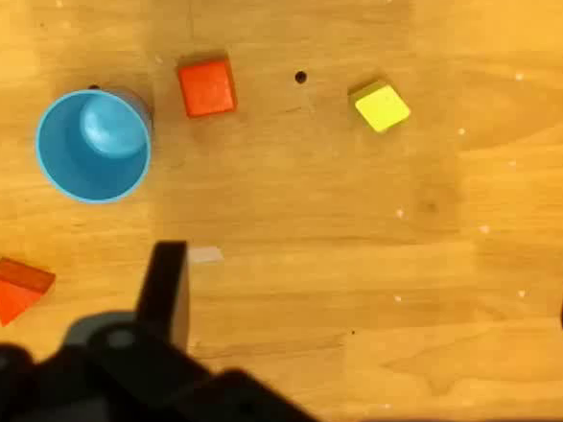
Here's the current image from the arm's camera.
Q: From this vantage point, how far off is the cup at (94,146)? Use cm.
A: 54.7
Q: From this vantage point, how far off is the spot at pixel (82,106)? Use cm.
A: 53.2
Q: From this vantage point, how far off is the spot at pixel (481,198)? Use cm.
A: 56.1
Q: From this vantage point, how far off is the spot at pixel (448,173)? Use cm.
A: 55.4
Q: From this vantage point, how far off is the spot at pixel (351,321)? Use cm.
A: 59.2
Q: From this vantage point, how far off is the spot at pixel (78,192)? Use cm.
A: 50.0
